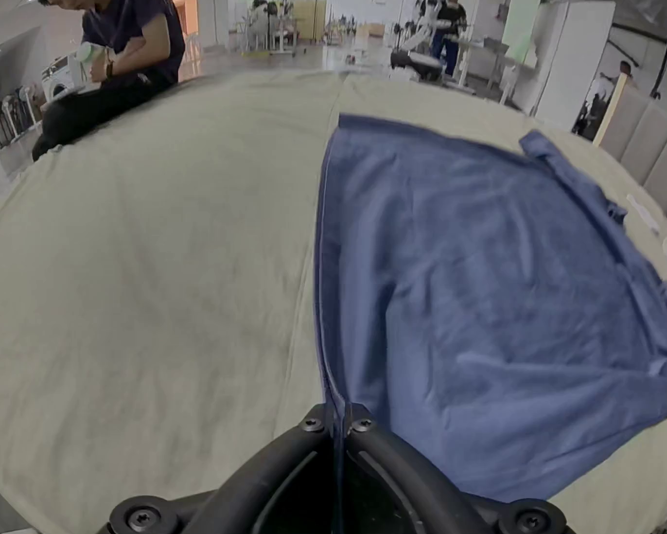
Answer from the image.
how far is it the point at 536,221 to the point at 204,273
(Unit: centimetres) Digits only. 37.0
What's the range from the camera to the point at 160,155 in centimetres? Digits only. 34.1
How far into the scene is the point at 541,436, counting from the camera in centimetres? Digits only. 12.5
